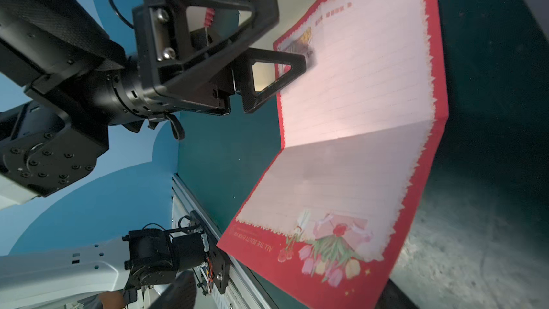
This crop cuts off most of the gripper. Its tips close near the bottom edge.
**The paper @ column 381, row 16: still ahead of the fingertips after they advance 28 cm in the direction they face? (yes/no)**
No

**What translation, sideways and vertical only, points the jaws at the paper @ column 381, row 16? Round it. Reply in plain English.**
I'd say 8 cm right and 10 cm up.

